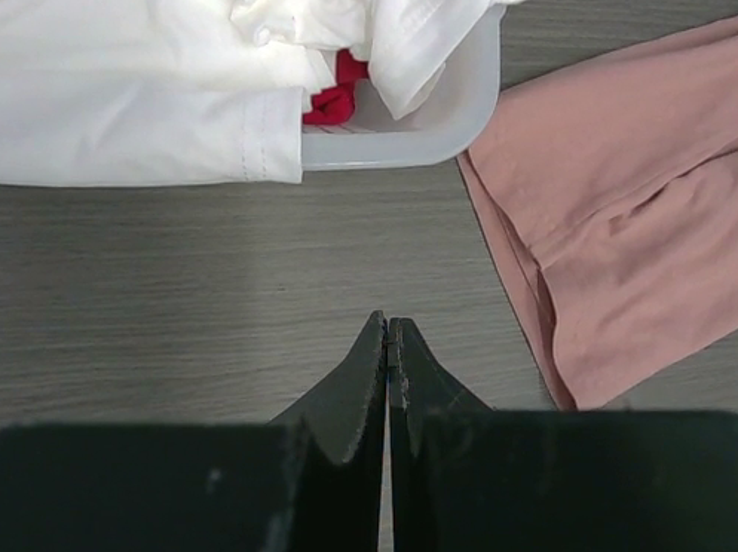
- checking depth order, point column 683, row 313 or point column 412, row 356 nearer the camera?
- Between point column 683, row 313 and point column 412, row 356, the one more in the foreground is point column 412, row 356.
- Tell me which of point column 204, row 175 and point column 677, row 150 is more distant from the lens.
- Given point column 204, row 175 and point column 677, row 150, the farther one from the lens is point column 677, row 150.
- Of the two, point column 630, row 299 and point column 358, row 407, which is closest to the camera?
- Measured from the camera, the closer of point column 630, row 299 and point column 358, row 407 is point column 358, row 407.
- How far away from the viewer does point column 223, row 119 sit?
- The camera is separated from point column 223, row 119 by 0.189 m.
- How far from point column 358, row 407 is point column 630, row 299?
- The vector from point column 630, row 299 to point column 358, row 407 has a length of 0.322 m.
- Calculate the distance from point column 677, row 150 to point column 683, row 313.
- Point column 677, row 150 and point column 683, row 313 are 0.107 m apart.
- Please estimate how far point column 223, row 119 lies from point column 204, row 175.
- Straight-line distance, point column 223, row 119 to point column 204, row 175: 0.020 m.
